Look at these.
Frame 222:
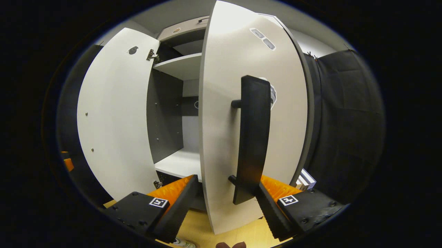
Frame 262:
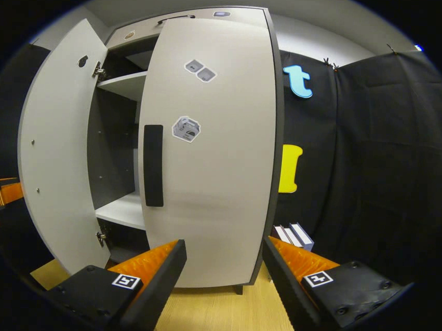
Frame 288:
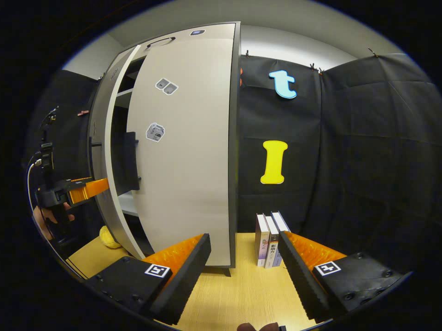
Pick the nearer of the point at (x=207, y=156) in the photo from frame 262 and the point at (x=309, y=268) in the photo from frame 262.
The point at (x=309, y=268) in the photo from frame 262
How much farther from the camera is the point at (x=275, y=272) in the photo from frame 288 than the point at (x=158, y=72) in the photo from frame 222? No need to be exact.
7 centimetres
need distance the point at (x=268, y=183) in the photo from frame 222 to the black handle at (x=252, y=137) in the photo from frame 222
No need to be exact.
7 centimetres
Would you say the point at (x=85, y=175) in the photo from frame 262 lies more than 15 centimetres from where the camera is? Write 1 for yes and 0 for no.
1
